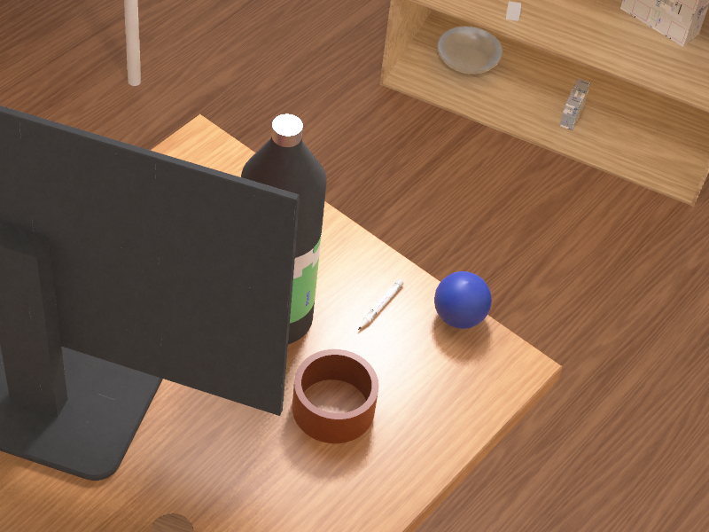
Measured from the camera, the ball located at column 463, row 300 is 1.7 m away.
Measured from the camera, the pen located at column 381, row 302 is 1.7 m away.
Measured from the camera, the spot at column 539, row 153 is 3.2 m away.
